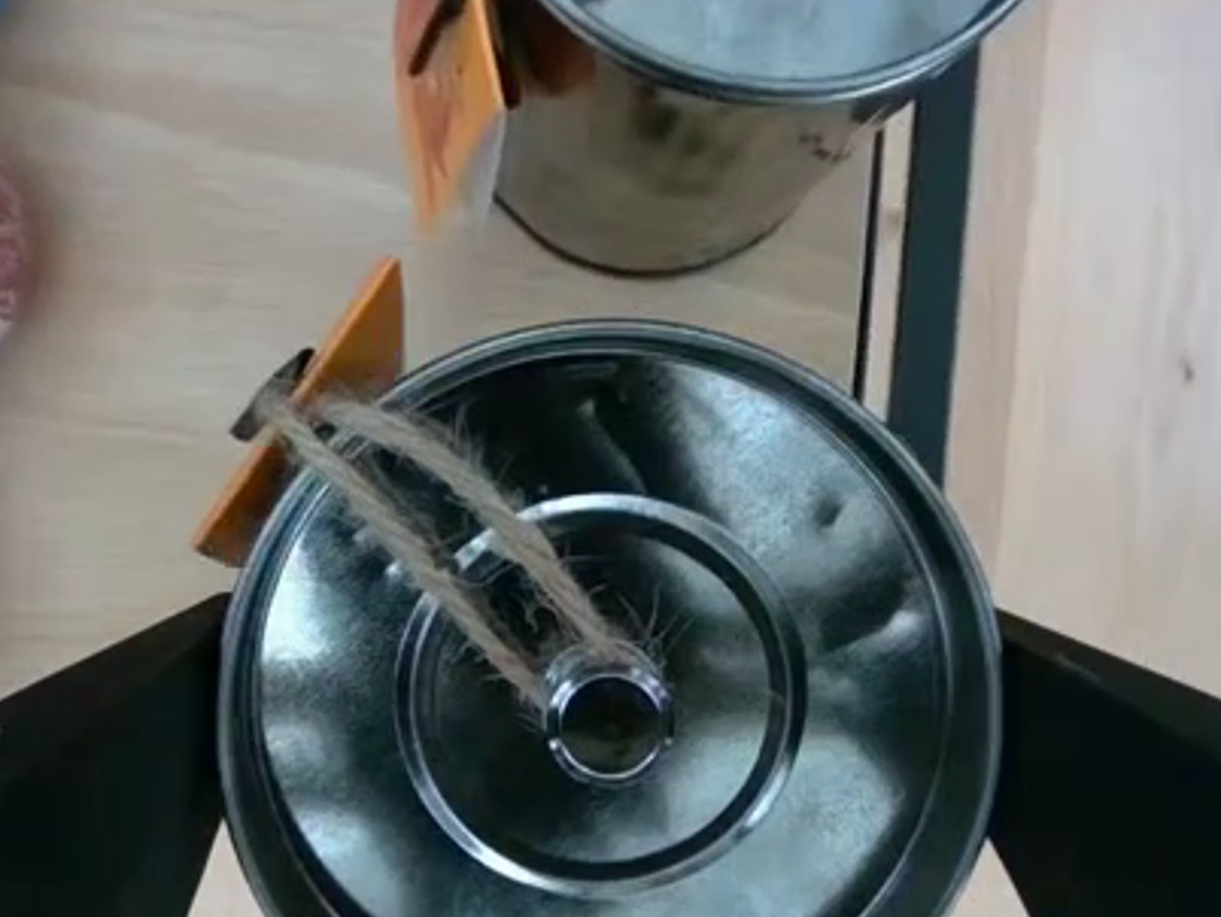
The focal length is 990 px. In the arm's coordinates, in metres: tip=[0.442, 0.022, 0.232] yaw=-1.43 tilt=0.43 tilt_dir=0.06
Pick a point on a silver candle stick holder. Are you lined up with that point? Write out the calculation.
Silver candle stick holder: at (618, 669)
Going straight down, the gripper lands at: (591, 640)
Gap right in the image ≈ 0.000 m
Gap up in the image ≈ -0.001 m
Image right, in the arm's axes = (cos(yaw), sin(yaw)) = (cos(-1.43), sin(-1.43)) = (0.140, -0.990)
Image up, in the arm's axes = (-sin(yaw), cos(yaw)) = (0.990, 0.140)
Move = gap right × image right + gap up × image up = 0.000 × (0.140, -0.990) + (-0.001) × (0.990, 0.140) = (-0.001, 0.000) m
Goal = tip + move = (0.442, 0.022) + (-0.001, 0.000) = (0.441, 0.022) m
Distance to move = √((-0.001)² + 0.000²) = 0.001 m
Lined up (within 0.02 m)? 0.001 < 0.02, so yes
